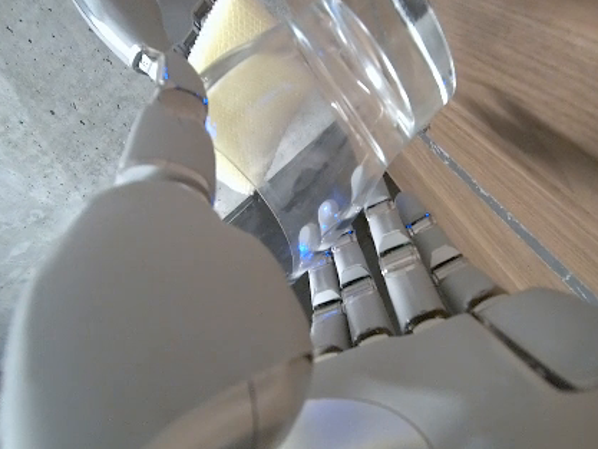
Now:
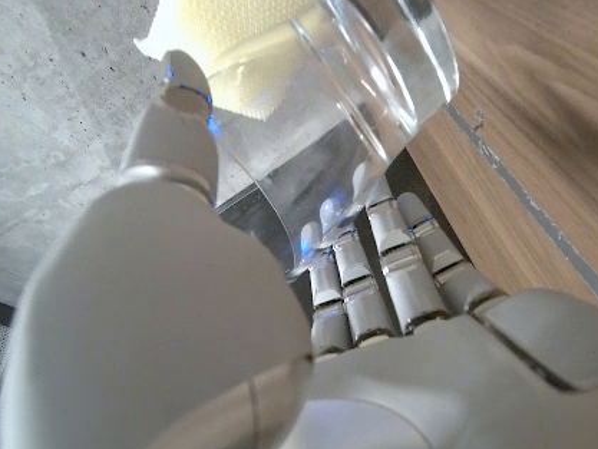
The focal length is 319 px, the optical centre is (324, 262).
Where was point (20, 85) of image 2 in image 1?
out of view
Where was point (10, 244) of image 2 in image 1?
out of view
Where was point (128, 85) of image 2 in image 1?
[100, 135]
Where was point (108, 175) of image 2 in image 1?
hidden
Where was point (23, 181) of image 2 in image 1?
[4, 243]
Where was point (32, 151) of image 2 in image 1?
[10, 212]
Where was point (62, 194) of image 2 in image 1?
[45, 250]
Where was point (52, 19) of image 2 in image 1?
[18, 84]
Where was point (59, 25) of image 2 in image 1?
[26, 88]
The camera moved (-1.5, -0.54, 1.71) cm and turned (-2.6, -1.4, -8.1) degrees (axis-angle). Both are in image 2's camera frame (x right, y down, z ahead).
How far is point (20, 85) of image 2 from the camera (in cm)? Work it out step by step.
In image 1: out of view, so can't triangulate
Estimated depth ≈ 72.6 cm
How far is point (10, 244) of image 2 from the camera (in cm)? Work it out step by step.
In image 1: out of view, so can't triangulate
Estimated depth ≈ 102.2 cm
